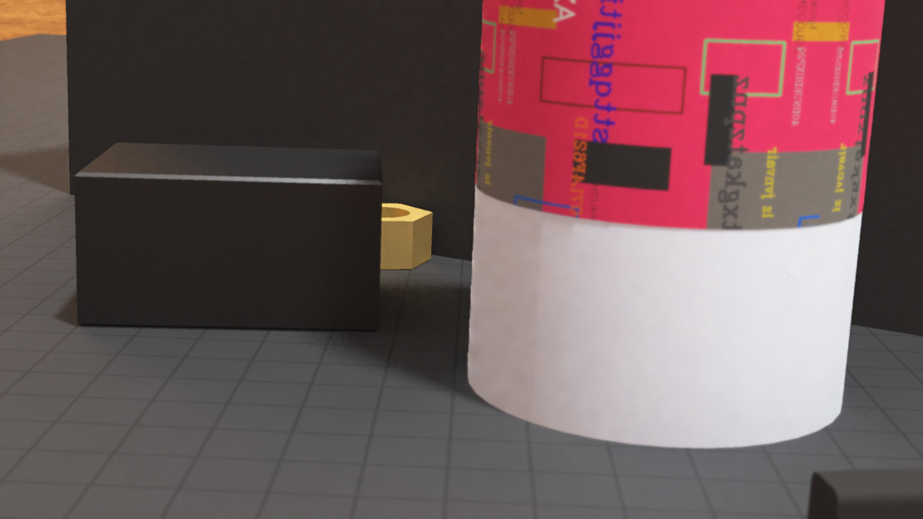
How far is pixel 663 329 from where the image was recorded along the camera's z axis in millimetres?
242

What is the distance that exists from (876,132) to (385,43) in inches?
5.51

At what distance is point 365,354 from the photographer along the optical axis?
295mm

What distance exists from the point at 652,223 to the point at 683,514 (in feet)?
0.168

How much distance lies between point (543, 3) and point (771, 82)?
4.2 centimetres

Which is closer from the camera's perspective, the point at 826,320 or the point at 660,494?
the point at 660,494

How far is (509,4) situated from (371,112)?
152mm

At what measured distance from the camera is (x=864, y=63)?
0.809 feet

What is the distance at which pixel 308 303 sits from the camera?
309 mm

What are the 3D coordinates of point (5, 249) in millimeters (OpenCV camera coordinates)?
(-126, -3, 380)

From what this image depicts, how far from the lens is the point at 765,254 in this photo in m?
0.241

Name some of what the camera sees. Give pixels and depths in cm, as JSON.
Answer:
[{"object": "box", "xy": [229, 238], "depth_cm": 30.5}]

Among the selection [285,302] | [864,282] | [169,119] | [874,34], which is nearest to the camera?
[874,34]

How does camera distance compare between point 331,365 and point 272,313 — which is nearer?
point 331,365

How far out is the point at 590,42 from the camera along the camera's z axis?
0.236 m

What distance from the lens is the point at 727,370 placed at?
244 mm

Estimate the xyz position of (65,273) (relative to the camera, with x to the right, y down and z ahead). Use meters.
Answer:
(-0.102, 0.004, 0.355)

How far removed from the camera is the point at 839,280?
0.254 meters
